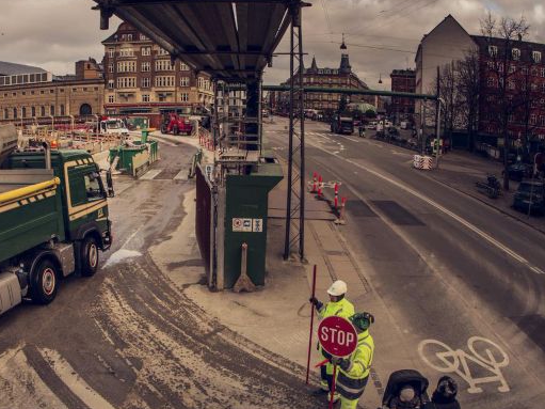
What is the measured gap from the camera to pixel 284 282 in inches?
564

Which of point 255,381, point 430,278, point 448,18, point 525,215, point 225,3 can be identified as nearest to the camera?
point 255,381

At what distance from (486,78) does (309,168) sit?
21444mm

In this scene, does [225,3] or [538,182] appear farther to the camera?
[538,182]

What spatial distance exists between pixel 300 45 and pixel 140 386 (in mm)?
10465

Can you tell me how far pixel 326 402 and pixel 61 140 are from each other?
48.0 m

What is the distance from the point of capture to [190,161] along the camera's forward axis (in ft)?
129

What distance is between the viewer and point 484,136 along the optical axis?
57026 millimetres

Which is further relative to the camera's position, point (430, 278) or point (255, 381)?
point (430, 278)

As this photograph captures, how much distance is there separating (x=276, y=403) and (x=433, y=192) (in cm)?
2417

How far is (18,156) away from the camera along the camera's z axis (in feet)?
42.5

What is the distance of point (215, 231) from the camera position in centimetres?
1329

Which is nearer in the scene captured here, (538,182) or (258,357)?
(258,357)

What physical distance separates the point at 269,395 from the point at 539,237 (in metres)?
17.1

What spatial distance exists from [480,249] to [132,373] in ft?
47.2

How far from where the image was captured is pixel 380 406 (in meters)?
8.71

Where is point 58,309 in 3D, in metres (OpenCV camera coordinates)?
(-5.26, 2.56, 11.57)

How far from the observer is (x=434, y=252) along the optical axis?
719 inches

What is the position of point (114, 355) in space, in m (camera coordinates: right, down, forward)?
(-3.20, 3.03, 9.62)

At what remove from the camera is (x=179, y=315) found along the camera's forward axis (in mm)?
11709

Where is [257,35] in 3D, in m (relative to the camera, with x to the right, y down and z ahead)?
(-0.61, -5.97, 17.76)

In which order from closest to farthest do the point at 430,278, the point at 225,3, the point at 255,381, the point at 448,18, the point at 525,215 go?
the point at 255,381
the point at 225,3
the point at 430,278
the point at 525,215
the point at 448,18

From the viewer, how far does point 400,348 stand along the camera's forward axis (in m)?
10.9
